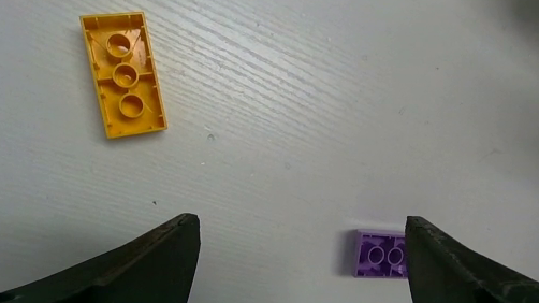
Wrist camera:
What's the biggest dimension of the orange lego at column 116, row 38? approximately 63 mm
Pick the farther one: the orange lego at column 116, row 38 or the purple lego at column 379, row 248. the purple lego
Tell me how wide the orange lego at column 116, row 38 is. approximately 31 mm
